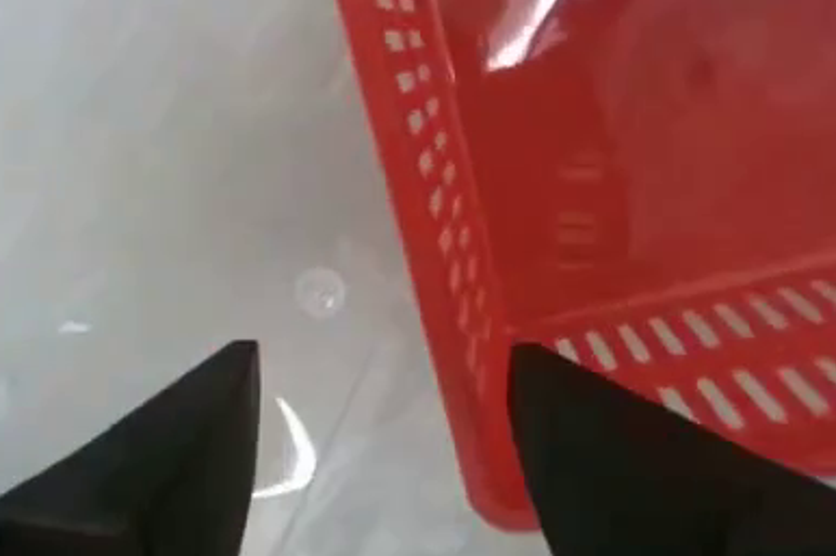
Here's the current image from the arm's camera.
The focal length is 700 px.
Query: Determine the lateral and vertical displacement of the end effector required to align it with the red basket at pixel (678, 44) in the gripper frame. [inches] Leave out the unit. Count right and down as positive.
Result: [+2.5, -1.8]
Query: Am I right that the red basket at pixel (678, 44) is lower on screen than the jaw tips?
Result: no
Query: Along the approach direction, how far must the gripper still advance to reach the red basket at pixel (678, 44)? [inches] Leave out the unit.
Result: 2.1
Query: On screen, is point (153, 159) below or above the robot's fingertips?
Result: above
